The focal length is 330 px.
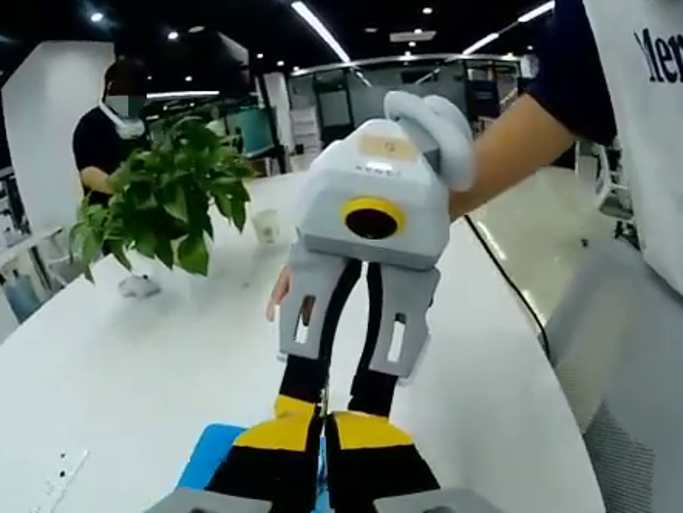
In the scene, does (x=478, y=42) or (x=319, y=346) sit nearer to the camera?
(x=319, y=346)

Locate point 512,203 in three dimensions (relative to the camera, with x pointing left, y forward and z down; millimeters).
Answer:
(-1882, 3212, -592)

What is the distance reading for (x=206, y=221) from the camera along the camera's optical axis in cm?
55.5

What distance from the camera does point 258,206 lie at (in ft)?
3.890

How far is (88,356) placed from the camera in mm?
452

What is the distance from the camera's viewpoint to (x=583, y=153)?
4.329 meters

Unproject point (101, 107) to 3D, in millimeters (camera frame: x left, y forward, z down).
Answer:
(1046, 1041, -678)

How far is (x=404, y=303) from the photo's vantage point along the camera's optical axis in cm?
17.3

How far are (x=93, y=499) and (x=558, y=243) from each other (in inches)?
115.35

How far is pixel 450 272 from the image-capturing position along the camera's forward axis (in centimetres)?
57.1

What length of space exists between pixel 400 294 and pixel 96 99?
386.6 cm

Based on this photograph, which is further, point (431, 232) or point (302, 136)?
point (302, 136)

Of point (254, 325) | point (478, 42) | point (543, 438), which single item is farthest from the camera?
point (478, 42)

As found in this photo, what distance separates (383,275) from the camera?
18.0 cm

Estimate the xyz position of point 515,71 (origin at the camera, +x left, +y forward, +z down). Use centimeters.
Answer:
(-338.3, 488.0, -353.7)

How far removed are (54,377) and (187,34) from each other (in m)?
4.208

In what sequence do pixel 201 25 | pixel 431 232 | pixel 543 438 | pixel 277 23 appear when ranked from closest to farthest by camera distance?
pixel 431 232 → pixel 543 438 → pixel 201 25 → pixel 277 23

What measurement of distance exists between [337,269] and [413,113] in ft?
0.309

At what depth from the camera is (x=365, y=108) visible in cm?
578.5

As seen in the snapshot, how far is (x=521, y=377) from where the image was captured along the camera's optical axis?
0.327 m

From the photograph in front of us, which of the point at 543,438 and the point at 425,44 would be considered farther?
the point at 425,44

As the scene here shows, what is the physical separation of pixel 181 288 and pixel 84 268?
0.243 metres

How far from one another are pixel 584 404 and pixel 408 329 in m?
0.307
